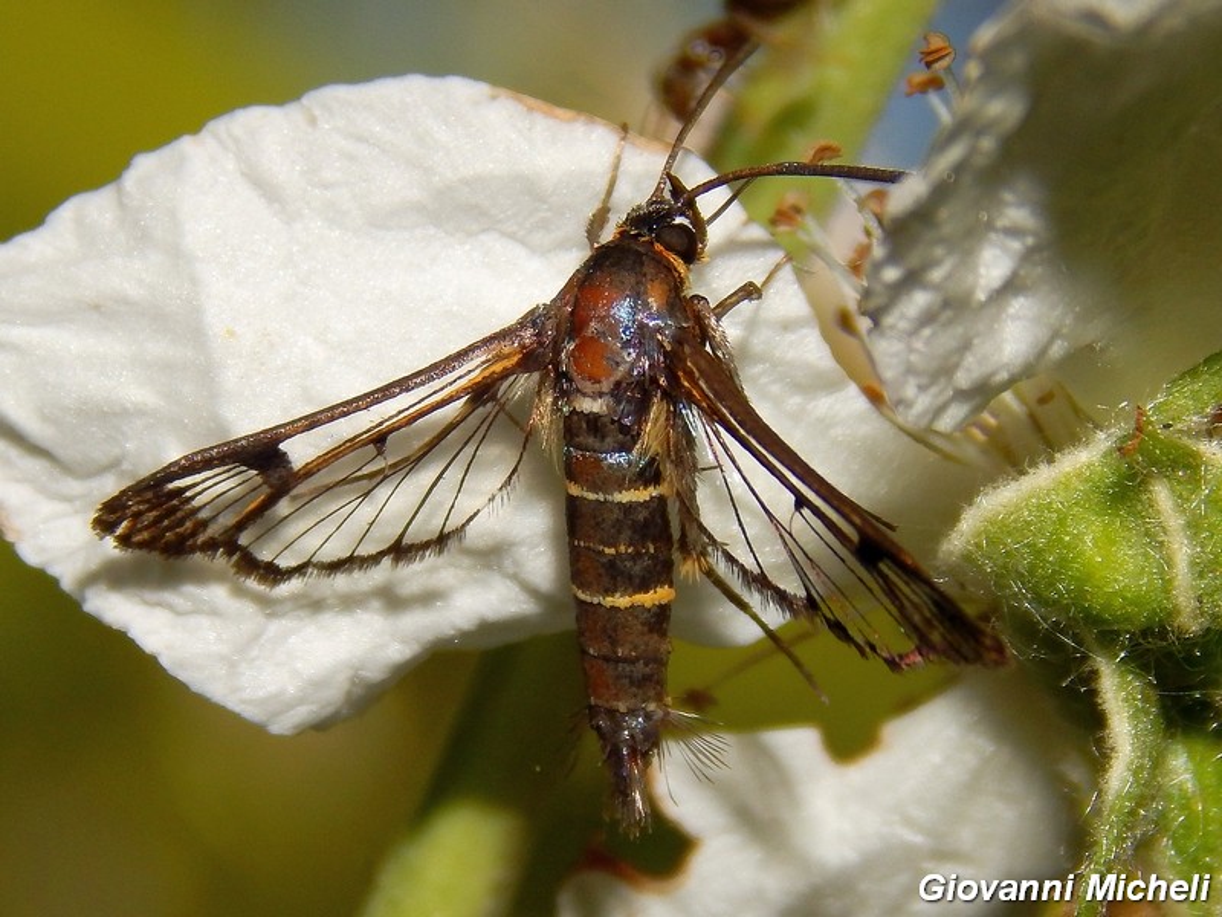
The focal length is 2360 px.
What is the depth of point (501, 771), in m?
0.049
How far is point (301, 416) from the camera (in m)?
0.047
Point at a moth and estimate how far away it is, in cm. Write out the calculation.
Location: (613, 457)
Edge pixels: (106, 500), (998, 641)
Size in pixels = √((998 − 106)² + (641 − 500)²) = 903 px
True size ≈ 1.9 cm
Distance = focal length × true size ÷ size in pixels = 2360 × 1.9 ÷ 903 = 5.0 cm
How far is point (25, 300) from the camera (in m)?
0.046
